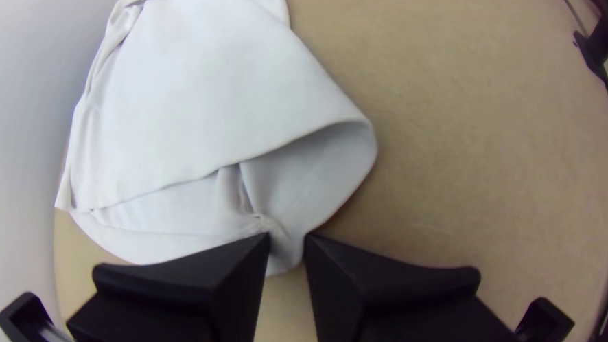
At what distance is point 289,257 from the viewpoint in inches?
4.40

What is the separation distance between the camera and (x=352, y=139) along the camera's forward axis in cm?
11.4

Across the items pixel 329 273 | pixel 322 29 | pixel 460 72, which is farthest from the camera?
pixel 322 29

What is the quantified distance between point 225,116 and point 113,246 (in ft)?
0.545

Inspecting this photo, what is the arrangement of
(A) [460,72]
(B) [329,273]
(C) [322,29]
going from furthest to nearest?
1. (C) [322,29]
2. (A) [460,72]
3. (B) [329,273]

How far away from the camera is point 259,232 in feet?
0.389

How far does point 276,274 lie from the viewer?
4.48 inches

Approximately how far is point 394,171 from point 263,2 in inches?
6.37

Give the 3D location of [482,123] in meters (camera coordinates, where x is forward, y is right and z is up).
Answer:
(0.098, 0.095, 0.026)

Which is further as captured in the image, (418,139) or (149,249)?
(149,249)

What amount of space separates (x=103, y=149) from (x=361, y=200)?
26.4 centimetres

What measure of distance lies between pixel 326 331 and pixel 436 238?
66 millimetres

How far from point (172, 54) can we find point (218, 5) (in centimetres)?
6.4

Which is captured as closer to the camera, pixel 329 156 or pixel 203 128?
pixel 329 156

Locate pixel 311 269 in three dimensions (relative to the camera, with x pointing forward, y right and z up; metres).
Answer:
(0.092, 0.004, -0.041)

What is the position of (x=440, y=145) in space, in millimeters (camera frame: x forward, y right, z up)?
(104, 68, 13)

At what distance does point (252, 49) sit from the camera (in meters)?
0.145

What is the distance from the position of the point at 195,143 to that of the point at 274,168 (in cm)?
6.2

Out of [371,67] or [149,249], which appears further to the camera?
[149,249]

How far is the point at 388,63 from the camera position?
0.390 ft

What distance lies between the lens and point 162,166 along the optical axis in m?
0.153

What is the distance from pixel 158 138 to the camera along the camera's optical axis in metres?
0.160

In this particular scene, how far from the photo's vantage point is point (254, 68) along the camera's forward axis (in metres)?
0.141
